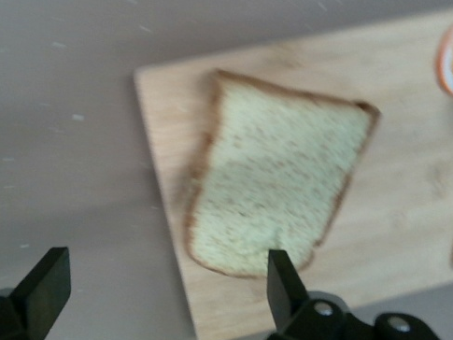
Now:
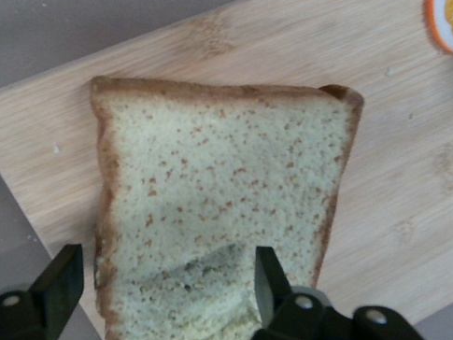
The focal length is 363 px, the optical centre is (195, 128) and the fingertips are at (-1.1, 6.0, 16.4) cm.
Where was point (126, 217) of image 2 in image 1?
[216, 157]
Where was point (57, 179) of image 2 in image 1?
[176, 127]
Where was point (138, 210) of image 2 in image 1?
[224, 154]
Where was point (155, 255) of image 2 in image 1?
[227, 186]
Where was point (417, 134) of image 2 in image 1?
[418, 149]
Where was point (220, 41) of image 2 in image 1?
[293, 59]
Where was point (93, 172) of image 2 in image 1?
[198, 127]
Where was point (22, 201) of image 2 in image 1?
[153, 136]
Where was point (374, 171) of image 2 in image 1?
[381, 168]
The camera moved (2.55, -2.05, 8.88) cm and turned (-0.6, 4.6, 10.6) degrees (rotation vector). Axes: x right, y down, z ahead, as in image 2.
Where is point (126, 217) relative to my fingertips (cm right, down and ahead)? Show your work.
Same point in image 1: (216, 157)
Lens distortion: small
With the camera's turn undone = (216, 157) rotated by (0.6, -4.6, -10.6) degrees = (192, 151)
Parallax in x = 192 − 126 = 66 px
Pixels from centre = 192 − 195 = -3 px
Depth = (focal length × move right − pixels from centre × move ahead) ÷ parallax = (363 × 2.55 − (-3) × 8.88) ÷ 66 = (925.65 − (-26.64)) ÷ 66 = 952.29 ÷ 66 = 14.4 cm
Right of the camera = (x − centre x) × depth ÷ focal length = (126 − 195) × 14.4 ÷ 363 = -2.7 cm
Down from the camera = (y − centre y) × depth ÷ focal length = (217 − 128) × 14.4 ÷ 363 = 3.5 cm
From the fingertips = (right, down, depth) − fingertips = (-2.7, 3.5, 14.4) − (-1.1, 6.0, 16.4) = (-1.6, -2.5, -2.0) cm
Between the fingers? no
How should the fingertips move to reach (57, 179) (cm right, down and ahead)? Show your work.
Same point in image 1: (176, 127)
Lens distortion: small
With the camera's turn undone = (176, 127) rotated by (0.6, -4.6, -10.6) degrees = (147, 129)
Parallax in x = 147 − 57 = 90 px
Pixels from centre = 147 − 195 = -48 px
Depth = (focal length × move right − pixels from centre × move ahead) ÷ parallax = (363 × 2.55 − (-48) × 8.88) ÷ 90 = (925.65 − (-426.24)) ÷ 90 = 1351.89 ÷ 90 = 15.0 cm
Right of the camera = (x − centre x) × depth ÷ focal length = (57 − 195) × 15.0 ÷ 363 = -5.7 cm
Down from the camera = (y − centre y) × depth ÷ focal length = (179 − 128) × 15.0 ÷ 363 = 2.1 cm
From the fingertips = (right, down, depth) − fingertips = (-5.7, 2.1, 15.0) − (-1.1, 6.0, 16.4) = (-4.6, -3.9, -1.4) cm
Between the fingers? no
